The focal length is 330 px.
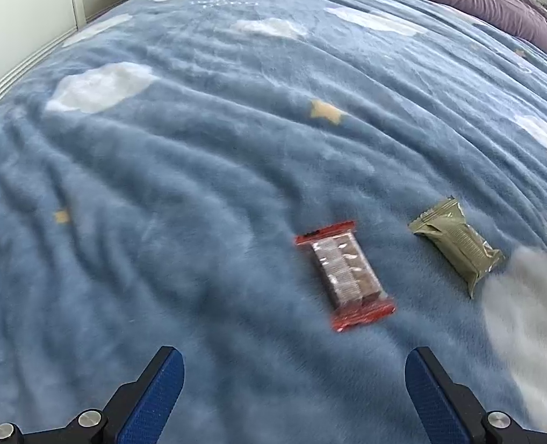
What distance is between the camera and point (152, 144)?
23.5 cm

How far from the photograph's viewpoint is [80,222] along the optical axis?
192mm

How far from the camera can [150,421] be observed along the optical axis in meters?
0.077

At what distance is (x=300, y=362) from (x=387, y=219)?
0.334 feet

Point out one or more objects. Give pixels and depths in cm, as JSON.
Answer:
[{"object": "red-ended snack bar", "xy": [345, 276], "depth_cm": 16.1}, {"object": "olive-green snack packet", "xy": [457, 242], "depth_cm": 16.9}, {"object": "blue cloud-print blanket", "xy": [182, 169], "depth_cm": 21.8}]

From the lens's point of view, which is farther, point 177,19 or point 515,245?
point 177,19

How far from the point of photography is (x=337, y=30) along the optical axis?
42.6cm

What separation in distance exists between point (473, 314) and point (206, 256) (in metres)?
0.154

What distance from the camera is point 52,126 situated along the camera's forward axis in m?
0.266

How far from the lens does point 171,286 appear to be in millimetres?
165

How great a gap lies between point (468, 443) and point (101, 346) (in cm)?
16.3

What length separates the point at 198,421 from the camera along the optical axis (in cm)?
12.6

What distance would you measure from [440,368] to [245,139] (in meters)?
0.196

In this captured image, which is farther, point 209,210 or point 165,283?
point 209,210

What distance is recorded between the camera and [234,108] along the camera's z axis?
0.861 ft

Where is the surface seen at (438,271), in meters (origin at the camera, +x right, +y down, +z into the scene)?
(0.095, 0.027, 0.172)

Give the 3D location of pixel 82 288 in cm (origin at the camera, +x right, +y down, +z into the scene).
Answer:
(-11.0, 3.5, 16.3)

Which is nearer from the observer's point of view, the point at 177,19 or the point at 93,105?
the point at 93,105
